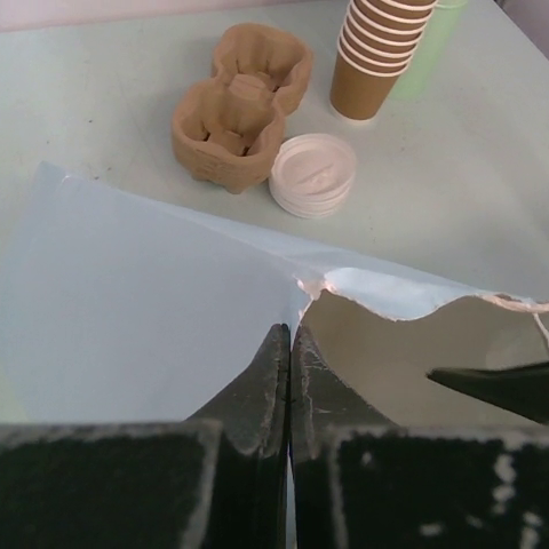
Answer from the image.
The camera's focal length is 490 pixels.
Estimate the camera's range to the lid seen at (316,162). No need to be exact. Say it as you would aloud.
Fifty-four centimetres.
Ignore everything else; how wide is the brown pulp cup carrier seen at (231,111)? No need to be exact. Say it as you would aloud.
Ten centimetres.
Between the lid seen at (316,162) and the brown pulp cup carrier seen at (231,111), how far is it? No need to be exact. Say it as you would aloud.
Eleven centimetres.
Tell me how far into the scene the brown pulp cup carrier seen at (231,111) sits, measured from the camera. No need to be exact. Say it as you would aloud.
Fifty-three centimetres.
